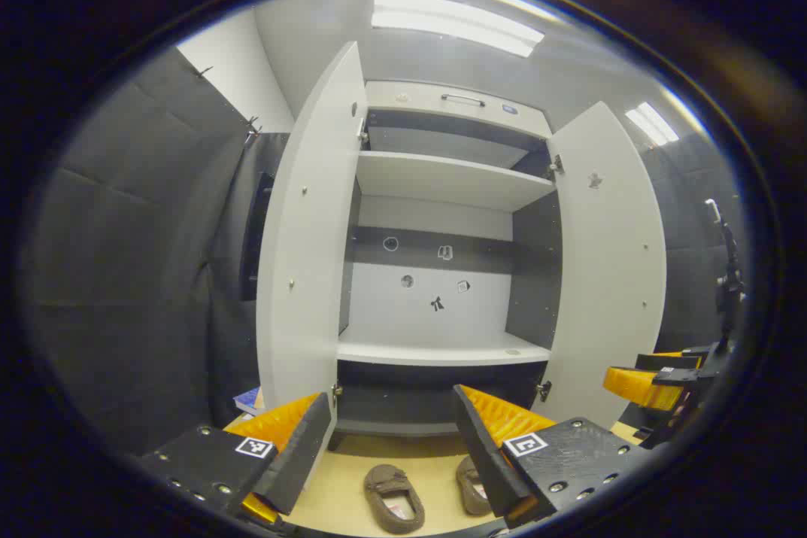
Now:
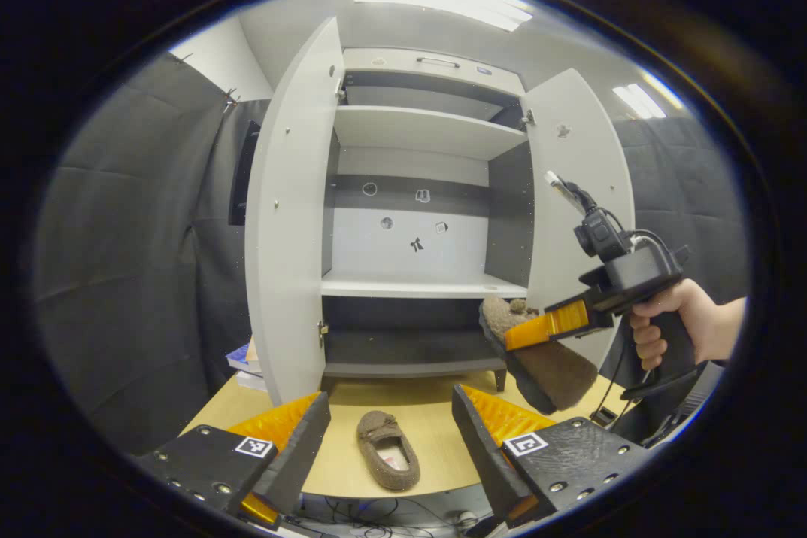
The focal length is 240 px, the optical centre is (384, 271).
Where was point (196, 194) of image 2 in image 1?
[213, 230]
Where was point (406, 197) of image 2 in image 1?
[428, 254]
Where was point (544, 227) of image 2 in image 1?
[571, 287]
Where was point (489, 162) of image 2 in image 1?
[514, 214]
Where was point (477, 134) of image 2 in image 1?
[502, 184]
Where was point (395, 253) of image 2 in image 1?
[415, 315]
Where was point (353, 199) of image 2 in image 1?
[373, 254]
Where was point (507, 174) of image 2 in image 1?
[531, 227]
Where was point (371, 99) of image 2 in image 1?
[394, 144]
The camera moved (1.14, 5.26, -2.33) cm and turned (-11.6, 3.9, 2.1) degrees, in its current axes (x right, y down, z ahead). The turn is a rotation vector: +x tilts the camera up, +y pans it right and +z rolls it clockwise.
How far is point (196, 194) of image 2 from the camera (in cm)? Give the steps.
Same point in image 1: (213, 230)
Lens distortion: too large to triangulate
Depth: about 87.6 cm
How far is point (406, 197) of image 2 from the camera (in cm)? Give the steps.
Same point in image 1: (428, 254)
Lens distortion: too large to triangulate
Depth: about 74.0 cm
